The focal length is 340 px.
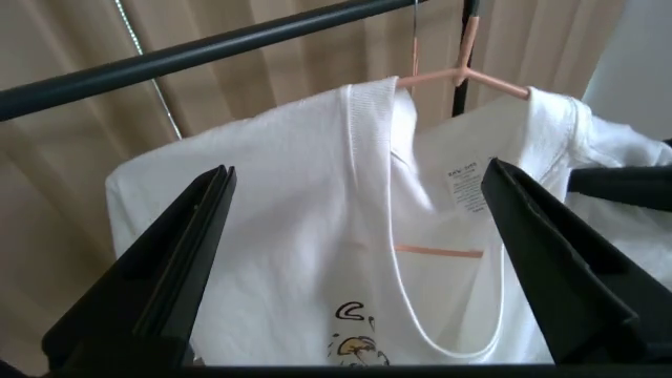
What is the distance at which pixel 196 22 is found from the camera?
503 millimetres

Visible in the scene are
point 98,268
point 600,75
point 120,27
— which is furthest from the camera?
point 600,75

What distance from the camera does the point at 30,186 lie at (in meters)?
0.52

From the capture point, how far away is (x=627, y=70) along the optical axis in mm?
911

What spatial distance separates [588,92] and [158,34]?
115.5cm

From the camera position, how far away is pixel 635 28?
0.86m

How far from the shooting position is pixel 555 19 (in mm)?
791

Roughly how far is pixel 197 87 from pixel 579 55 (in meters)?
0.97

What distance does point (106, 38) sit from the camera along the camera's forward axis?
46.4cm

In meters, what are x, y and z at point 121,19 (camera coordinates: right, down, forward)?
(-0.286, -0.229, 0.458)

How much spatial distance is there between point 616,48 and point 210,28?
103.5 centimetres

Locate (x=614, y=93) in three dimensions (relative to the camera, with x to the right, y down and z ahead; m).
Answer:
(0.807, -0.269, 0.961)

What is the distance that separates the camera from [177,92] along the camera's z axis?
55.7 cm

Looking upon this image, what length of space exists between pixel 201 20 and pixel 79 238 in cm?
44.9

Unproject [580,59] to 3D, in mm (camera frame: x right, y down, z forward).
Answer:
(678, -353, 921)

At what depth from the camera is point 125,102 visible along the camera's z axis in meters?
0.53

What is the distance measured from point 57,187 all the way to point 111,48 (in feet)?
0.81

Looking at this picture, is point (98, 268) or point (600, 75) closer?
point (98, 268)

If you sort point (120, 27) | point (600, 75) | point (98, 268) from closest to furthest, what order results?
1. point (120, 27)
2. point (98, 268)
3. point (600, 75)

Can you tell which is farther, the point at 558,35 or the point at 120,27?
the point at 558,35

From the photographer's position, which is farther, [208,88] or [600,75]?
[600,75]

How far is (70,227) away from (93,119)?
0.703ft

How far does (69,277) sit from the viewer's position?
25.44 inches
